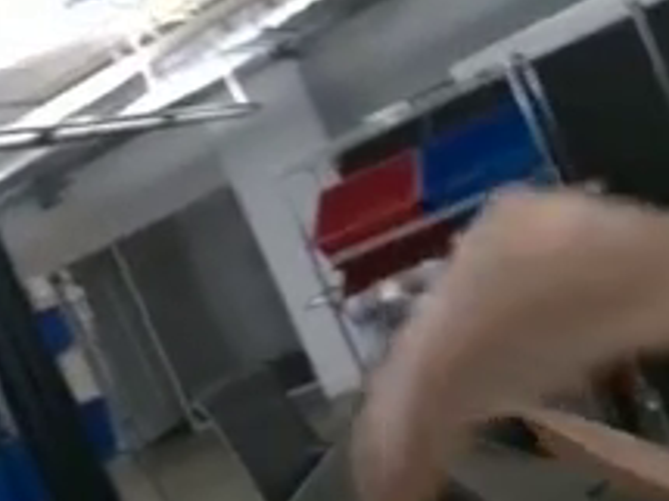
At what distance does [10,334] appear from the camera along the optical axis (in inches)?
24.27

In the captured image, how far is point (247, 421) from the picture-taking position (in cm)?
325.2

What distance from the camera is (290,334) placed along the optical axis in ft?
17.59

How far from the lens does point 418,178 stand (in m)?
4.60

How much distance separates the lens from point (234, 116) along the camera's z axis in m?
5.51

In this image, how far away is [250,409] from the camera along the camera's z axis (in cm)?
332.5

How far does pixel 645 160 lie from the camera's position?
4.54 meters

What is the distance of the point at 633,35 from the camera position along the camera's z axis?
4585 mm

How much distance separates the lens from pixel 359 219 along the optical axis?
4.63m

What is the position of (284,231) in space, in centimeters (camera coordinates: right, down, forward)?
(-27.5, -9.7, 542.4)
